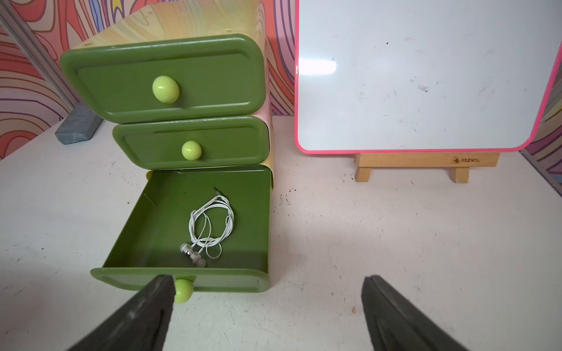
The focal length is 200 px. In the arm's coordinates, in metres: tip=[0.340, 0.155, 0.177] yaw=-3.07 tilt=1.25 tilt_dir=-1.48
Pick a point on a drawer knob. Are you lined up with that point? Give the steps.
Drawer knob: pixel (183, 290)
Spot straight below the gripper: (281, 343)
Offset right in the image ≈ -0.106 m
Offset up in the image ≈ 0.040 m
Image right, in the arm's axes = (cos(yaw), sin(yaw)) = (cos(-3.07), sin(-3.07)) = (-0.997, -0.072)
Image up, in the arm's axes = (-sin(yaw), cos(yaw)) = (0.072, -0.997)
Move = offset right × image right + offset up × image up = -0.106 × (-0.997, -0.072) + 0.040 × (0.072, -0.997) = (0.109, -0.032) m
New position = tip + move = (0.340, 0.155) + (0.109, -0.032) = (0.449, 0.123) m
Length of the move = √(0.109² + (-0.032)²) = 0.114 m
Lined up (within 0.02 m)? 0.114 ≥ 0.02, so no
